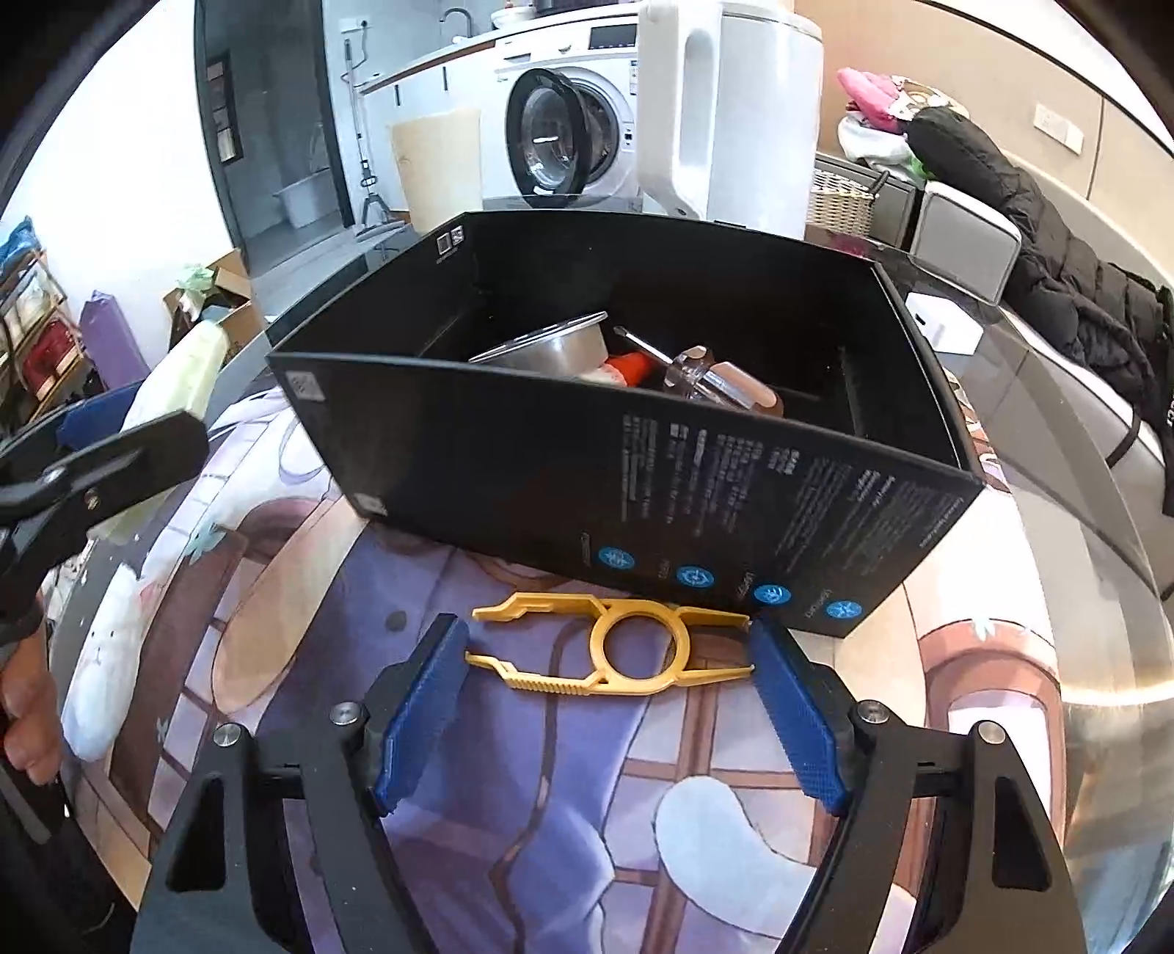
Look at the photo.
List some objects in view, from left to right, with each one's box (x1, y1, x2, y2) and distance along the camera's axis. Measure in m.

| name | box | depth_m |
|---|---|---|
| black cardboard box | [270, 211, 982, 636] | 0.084 |
| screwdriver | [613, 326, 784, 418] | 0.158 |
| wicker basket | [807, 170, 878, 236] | 0.648 |

